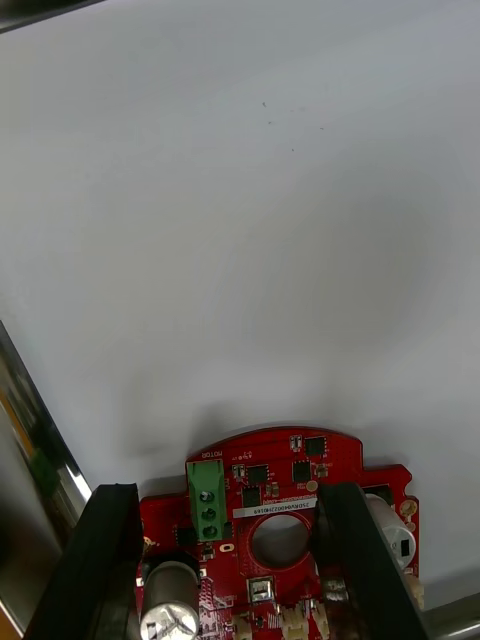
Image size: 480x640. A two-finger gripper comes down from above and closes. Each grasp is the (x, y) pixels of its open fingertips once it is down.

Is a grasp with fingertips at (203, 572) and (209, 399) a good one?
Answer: No

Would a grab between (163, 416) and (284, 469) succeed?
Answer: No

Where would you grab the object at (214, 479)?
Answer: [[152, 500], [261, 482]]

